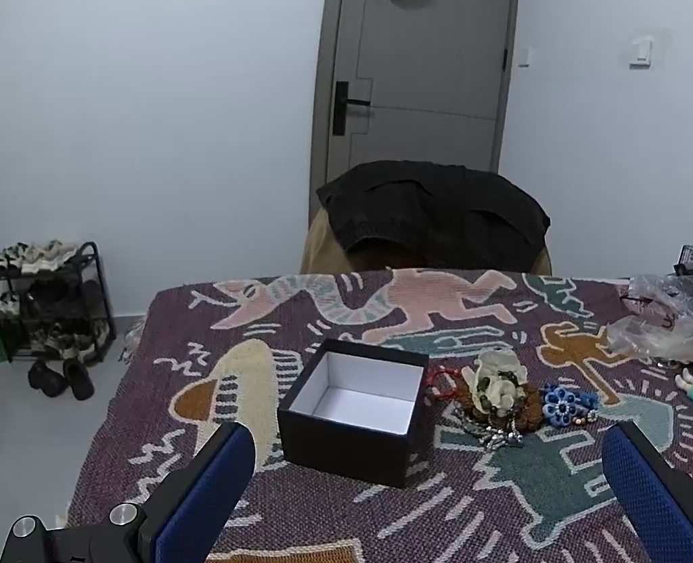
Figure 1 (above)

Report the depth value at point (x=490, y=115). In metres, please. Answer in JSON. {"result_m": 1.78}
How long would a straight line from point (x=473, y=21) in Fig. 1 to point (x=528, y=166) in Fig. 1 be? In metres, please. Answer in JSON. {"result_m": 0.74}
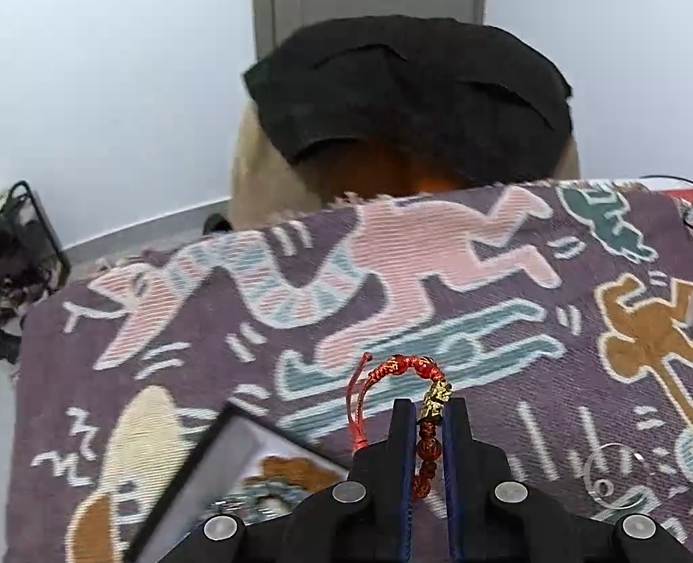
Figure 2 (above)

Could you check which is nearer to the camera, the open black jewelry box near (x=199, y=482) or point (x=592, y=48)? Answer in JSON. {"result": "open black jewelry box near (x=199, y=482)"}
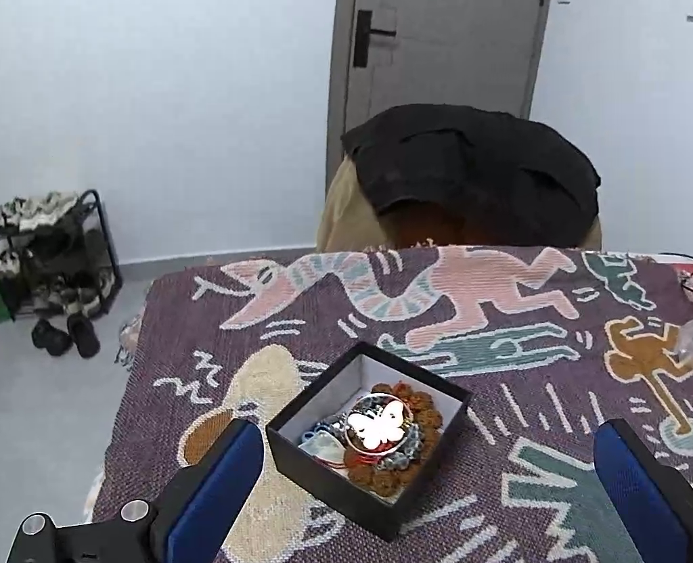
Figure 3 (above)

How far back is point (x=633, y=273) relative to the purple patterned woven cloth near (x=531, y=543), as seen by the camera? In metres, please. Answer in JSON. {"result_m": 0.29}
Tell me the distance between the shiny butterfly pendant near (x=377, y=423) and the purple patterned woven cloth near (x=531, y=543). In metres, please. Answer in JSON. {"result_m": 0.15}
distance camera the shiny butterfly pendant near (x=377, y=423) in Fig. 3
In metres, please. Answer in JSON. {"result_m": 0.29}
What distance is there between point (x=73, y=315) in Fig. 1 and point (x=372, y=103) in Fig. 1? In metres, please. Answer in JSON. {"result_m": 1.60}
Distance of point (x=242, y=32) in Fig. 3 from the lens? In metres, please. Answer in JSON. {"result_m": 1.35}
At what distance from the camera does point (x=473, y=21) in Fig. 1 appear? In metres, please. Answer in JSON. {"result_m": 1.58}
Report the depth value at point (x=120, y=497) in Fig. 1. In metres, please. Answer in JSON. {"result_m": 0.27}
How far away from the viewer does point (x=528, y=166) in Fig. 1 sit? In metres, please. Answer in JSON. {"result_m": 1.61}
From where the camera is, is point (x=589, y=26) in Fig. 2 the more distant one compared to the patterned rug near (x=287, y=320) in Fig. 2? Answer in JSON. {"result": true}
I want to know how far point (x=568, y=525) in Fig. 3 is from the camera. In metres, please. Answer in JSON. {"result_m": 0.24}
